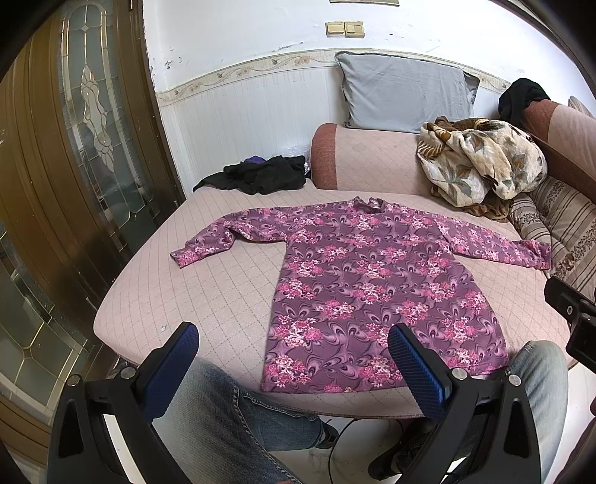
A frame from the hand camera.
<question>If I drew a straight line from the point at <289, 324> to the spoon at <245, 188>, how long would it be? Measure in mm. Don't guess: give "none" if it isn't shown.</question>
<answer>none</answer>
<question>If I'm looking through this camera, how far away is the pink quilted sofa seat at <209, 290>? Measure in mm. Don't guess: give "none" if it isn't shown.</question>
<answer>About 461 mm.</answer>
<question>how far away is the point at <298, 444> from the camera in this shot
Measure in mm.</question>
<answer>About 360 mm.</answer>
